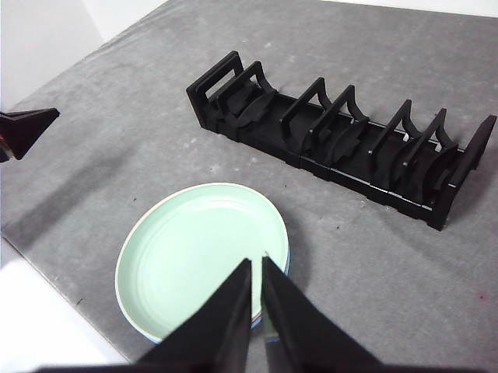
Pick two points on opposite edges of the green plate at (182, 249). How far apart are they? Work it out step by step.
True size: about 19.9 cm
Edges: (115, 276), (287, 241)
Size in the image = sqrt((287 - 115)^2 + (276 - 241)^2) = 176 px
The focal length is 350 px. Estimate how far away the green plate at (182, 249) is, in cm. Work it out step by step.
Depth = focal length * true size / size in the image = 350 * 19.9 / 176 = 39.6 cm
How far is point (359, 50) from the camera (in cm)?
65.1
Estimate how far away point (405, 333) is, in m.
0.338
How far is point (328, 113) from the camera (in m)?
0.453
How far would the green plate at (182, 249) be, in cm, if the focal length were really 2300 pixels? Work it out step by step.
Depth = focal length * true size / size in the image = 2300 * 19.9 / 176 = 260.1 cm
